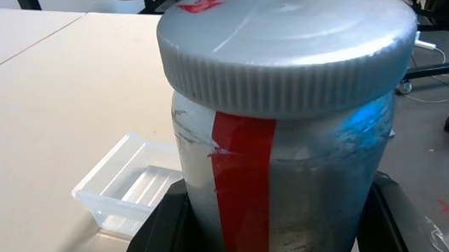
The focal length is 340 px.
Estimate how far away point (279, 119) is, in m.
0.07
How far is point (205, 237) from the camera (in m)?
0.11
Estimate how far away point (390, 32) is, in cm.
6.9
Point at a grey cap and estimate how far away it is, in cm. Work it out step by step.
Position in the image: (287, 47)
Opposite edges: (160, 47), (412, 47)
Size in pixels = 412 - 160 = 252 px
Actual size: about 5.4 cm
Depth = focal length * actual size / size in pixels = 340 * 5.4 / 252 = 7.3 cm
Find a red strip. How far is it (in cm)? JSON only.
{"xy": [244, 138], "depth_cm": 7.5}
